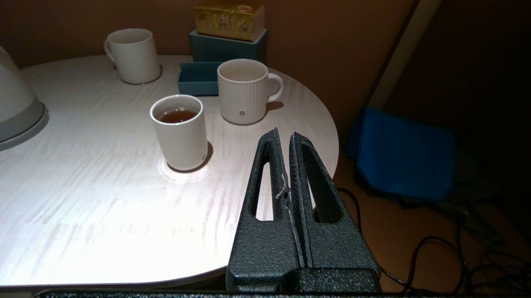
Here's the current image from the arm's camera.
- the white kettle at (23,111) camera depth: 46 cm
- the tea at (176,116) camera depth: 39 cm
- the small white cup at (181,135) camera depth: 37 cm
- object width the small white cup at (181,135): 7 cm
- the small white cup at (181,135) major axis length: 12 cm
